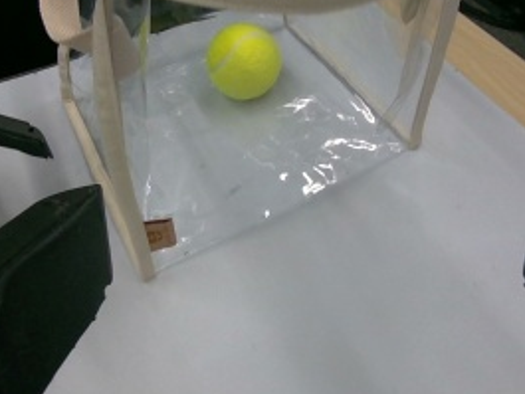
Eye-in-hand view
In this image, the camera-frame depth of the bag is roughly 14.3 in.
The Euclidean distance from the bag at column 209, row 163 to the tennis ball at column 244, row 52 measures 3.8 in.
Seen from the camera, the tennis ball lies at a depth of 14.1 in.
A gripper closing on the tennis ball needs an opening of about 2.5 in.
